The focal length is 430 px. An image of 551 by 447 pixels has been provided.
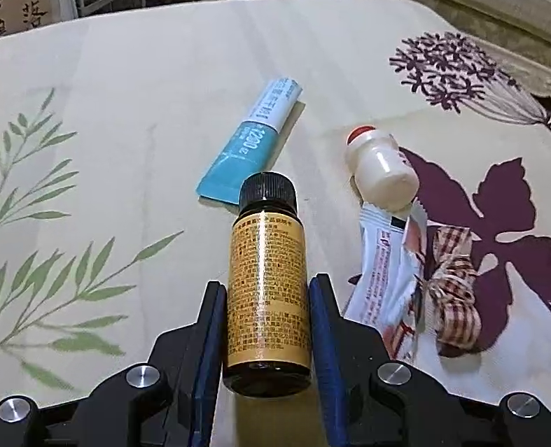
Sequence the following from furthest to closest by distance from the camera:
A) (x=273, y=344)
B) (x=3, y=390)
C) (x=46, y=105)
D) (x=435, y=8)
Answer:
(x=435, y=8) > (x=46, y=105) > (x=3, y=390) > (x=273, y=344)

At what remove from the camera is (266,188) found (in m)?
0.14

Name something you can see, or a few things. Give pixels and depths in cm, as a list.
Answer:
- blue tube (255, 145): 20.1 cm
- white wrapper (384, 271): 15.1 cm
- small brown bottle (265, 278): 11.4 cm
- small white bottle (379, 166): 17.7 cm
- floral tablecloth (17, 138): 21.0 cm

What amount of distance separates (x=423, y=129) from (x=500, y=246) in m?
0.08

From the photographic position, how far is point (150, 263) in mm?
166

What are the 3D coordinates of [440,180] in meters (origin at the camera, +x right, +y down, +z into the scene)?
(0.083, -0.020, 0.205)

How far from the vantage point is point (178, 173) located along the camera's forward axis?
0.20m

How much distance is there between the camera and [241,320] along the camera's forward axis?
0.357ft

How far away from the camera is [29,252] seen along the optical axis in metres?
0.16

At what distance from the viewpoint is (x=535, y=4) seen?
1099 millimetres

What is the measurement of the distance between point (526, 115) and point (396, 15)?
15.3 centimetres

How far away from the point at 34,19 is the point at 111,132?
32.94 inches

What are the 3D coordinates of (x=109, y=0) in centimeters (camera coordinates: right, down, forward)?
(-52.6, -69.8, 115.2)

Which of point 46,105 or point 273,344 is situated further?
point 46,105

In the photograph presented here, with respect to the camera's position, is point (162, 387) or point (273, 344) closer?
point (162, 387)

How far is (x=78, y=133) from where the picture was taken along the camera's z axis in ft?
0.70

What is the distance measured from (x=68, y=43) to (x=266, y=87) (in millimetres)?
166

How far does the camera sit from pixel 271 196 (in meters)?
0.14
